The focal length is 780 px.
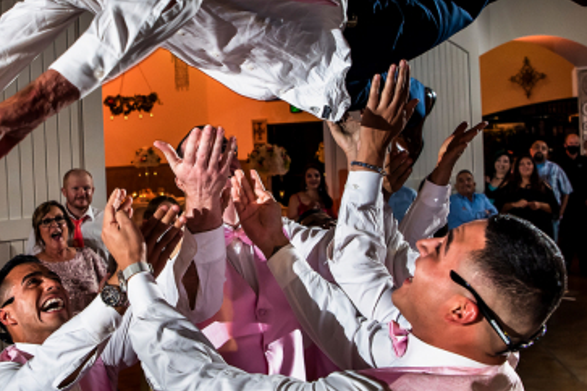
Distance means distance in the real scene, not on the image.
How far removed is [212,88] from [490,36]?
4550mm

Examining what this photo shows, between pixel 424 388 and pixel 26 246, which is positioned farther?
pixel 26 246

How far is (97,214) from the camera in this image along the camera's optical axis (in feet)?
15.5

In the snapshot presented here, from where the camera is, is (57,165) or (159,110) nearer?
(57,165)

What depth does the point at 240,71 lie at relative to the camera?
1826 mm

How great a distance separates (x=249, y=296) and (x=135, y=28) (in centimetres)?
135

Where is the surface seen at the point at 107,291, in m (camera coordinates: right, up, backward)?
(-0.44, -0.23, -1.82)

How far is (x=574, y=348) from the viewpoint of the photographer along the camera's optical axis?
21.3 ft

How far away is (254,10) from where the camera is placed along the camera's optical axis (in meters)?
1.63

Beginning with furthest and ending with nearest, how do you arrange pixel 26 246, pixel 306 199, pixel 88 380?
pixel 306 199 > pixel 26 246 > pixel 88 380

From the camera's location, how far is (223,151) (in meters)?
1.84

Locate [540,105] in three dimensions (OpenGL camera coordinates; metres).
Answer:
(3.97, 1.47, -13.10)

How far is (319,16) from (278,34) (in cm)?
10

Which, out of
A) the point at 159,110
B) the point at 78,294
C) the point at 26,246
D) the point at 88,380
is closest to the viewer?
the point at 88,380

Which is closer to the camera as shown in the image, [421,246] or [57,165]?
[421,246]

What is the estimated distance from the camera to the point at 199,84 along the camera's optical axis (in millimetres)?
11341

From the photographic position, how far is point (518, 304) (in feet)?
4.84

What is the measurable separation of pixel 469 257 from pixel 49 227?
3084mm

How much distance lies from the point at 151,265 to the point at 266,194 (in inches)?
24.1

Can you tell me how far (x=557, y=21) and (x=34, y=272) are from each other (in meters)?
7.90

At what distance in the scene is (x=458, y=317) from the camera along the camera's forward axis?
1.50 m

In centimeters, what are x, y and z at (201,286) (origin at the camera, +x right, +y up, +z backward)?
(-25, -24, -208)

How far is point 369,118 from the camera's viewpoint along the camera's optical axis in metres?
1.88
